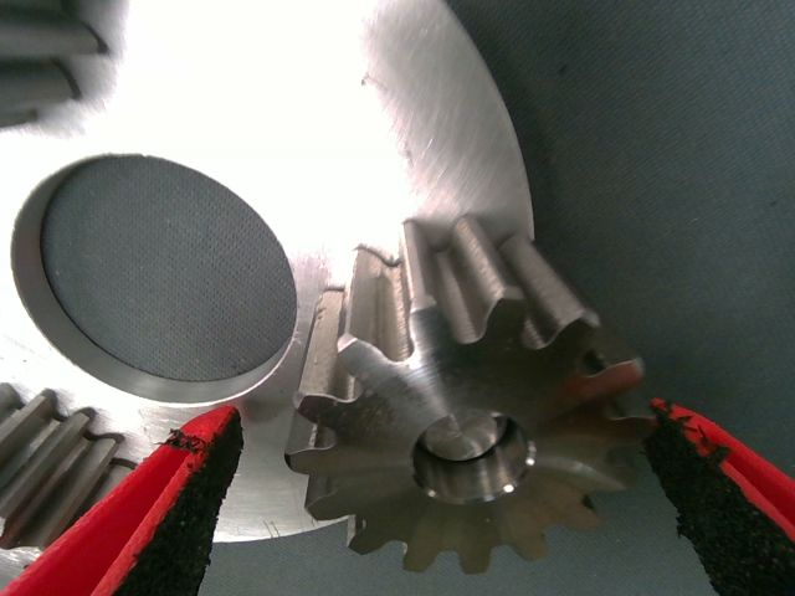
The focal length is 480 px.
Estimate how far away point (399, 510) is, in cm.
7.5
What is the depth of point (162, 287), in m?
0.093
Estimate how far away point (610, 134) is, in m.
0.084
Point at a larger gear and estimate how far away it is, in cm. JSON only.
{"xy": [415, 443], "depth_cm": 7.0}
